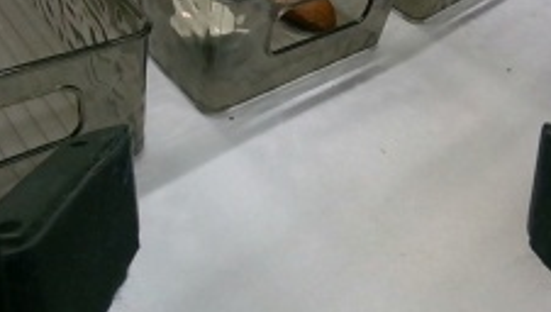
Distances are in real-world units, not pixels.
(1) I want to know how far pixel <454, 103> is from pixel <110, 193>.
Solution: 0.297 metres.
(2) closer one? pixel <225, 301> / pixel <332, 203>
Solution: Pixel <225, 301>.
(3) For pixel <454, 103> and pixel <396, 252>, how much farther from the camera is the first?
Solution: 0.084 metres.
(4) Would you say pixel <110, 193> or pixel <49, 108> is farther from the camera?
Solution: Pixel <49, 108>.
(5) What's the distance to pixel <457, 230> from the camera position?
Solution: 0.274 metres.
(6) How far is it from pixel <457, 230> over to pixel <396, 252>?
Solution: 0.039 metres.
